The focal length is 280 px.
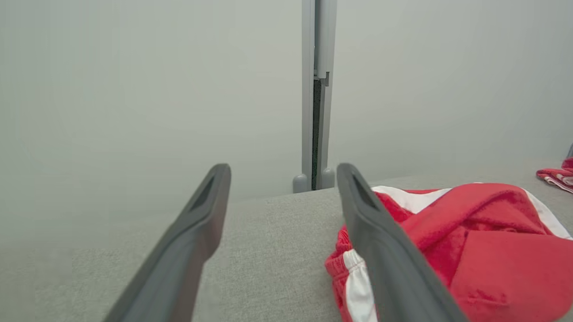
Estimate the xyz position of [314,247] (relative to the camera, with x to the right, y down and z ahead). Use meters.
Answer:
(0.034, 0.100, 0.319)

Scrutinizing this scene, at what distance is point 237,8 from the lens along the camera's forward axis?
1.913ft

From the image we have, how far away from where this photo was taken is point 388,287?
64 mm

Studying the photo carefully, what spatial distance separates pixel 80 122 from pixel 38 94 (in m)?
0.089

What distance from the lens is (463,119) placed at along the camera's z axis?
0.824m

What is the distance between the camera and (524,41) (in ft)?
2.485

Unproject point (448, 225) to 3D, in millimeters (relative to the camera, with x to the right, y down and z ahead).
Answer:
(159, 63, 264)

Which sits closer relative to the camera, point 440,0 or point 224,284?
point 224,284

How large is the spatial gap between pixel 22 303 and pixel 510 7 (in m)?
1.110

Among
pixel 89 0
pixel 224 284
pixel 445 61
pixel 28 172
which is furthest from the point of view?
pixel 445 61

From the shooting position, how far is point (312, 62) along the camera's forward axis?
0.662 metres

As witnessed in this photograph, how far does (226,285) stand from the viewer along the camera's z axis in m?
0.273

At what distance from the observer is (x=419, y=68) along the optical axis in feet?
2.385

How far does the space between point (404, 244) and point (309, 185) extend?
2.374ft

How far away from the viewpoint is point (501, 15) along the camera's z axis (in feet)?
2.340

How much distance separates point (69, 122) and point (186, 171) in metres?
0.261

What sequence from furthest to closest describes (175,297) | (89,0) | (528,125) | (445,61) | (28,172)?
1. (528,125)
2. (445,61)
3. (28,172)
4. (89,0)
5. (175,297)

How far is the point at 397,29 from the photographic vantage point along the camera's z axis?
67.5cm

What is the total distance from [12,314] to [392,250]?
36.3 centimetres

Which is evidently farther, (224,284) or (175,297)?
(224,284)

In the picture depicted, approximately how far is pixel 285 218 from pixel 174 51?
17.29 inches

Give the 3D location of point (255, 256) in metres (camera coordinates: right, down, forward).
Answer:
(-0.035, 0.108, 0.310)

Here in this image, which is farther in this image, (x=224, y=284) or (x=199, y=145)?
(x=199, y=145)
